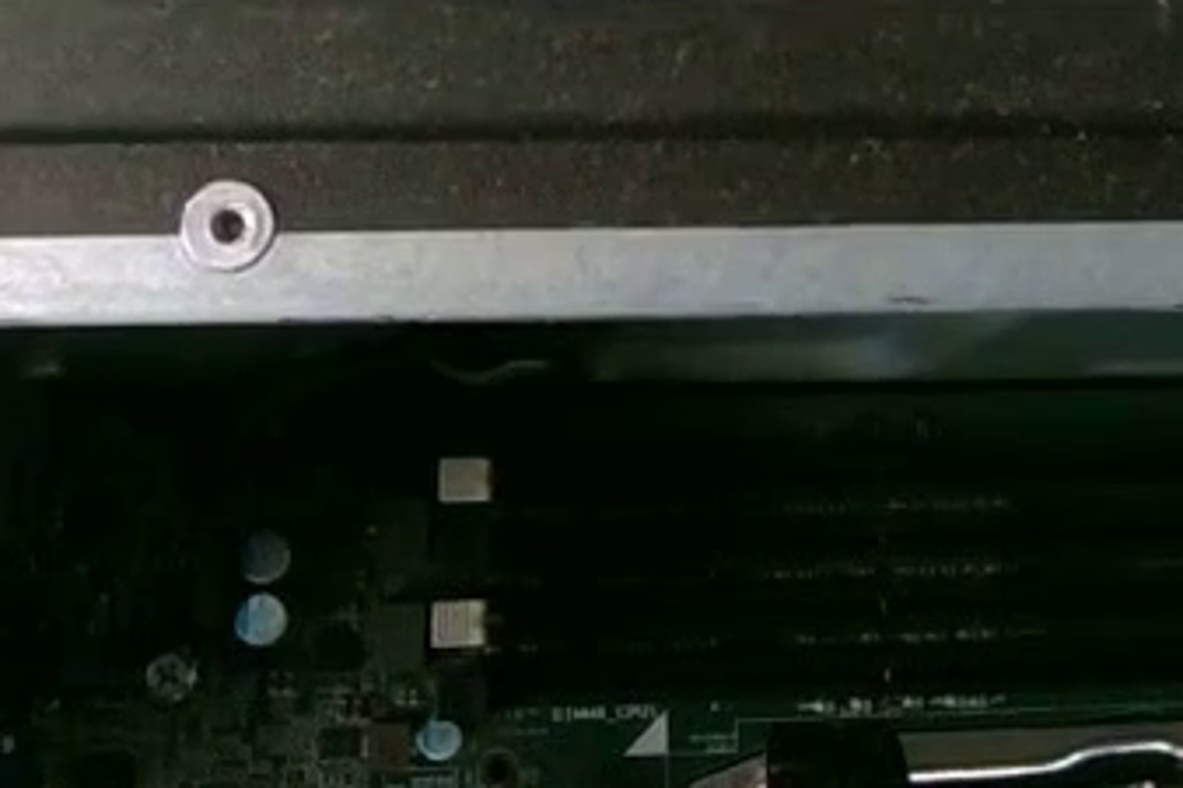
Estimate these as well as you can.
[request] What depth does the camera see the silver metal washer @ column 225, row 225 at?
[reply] 0.076 m
